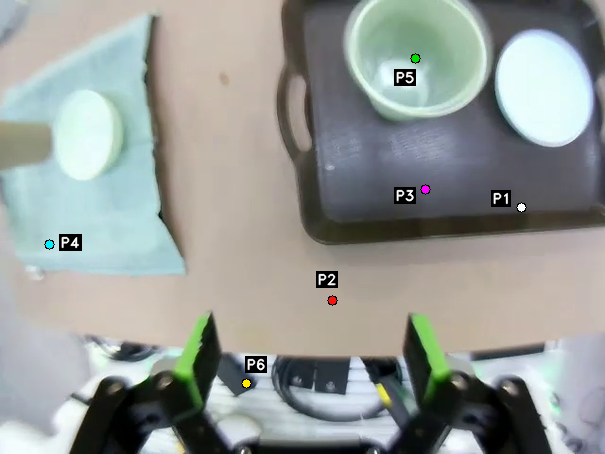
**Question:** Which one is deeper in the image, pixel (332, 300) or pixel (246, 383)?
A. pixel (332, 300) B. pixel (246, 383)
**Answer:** B

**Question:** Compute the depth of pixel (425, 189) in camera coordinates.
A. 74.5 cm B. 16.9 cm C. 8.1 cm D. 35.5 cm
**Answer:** D

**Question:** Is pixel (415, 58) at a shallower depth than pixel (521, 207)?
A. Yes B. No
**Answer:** A

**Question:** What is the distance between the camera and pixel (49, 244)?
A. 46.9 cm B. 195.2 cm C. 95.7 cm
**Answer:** A

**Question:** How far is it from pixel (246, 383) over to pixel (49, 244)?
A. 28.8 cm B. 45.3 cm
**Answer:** B

